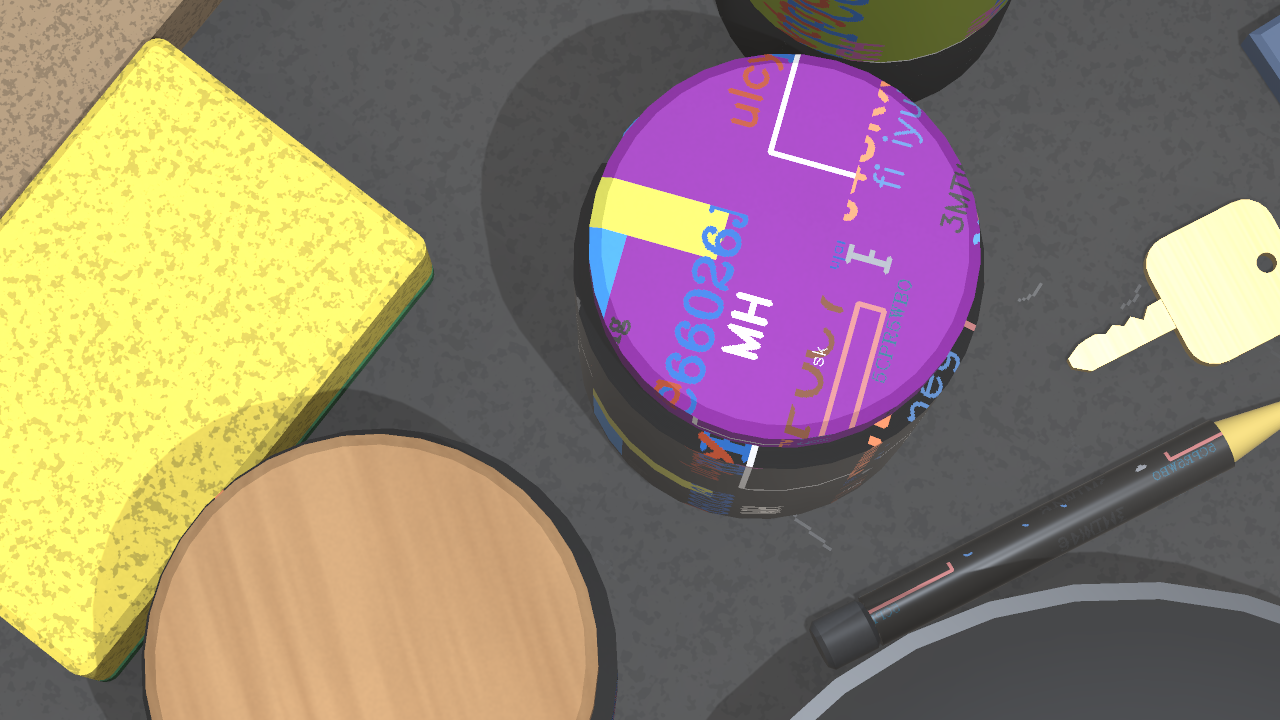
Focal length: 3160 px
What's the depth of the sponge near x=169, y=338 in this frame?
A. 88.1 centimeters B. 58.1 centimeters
B
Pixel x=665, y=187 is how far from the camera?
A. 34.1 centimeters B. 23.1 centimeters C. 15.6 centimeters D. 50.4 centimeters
D
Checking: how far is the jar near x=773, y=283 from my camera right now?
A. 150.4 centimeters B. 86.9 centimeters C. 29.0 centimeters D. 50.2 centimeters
D
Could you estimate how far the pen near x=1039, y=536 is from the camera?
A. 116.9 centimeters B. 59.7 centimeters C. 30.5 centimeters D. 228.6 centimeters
B
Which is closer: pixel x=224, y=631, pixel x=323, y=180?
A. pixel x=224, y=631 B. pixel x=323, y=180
A
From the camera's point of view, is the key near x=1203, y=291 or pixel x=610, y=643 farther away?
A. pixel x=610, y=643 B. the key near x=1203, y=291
B
